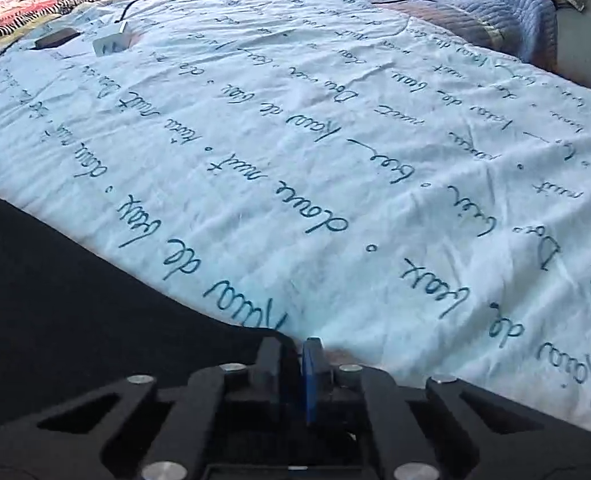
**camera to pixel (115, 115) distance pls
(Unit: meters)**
0.288m.

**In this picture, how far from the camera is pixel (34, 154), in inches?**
10.0in.

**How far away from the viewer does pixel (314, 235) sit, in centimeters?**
19.8cm.

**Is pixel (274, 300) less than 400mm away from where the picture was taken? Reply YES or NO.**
YES.

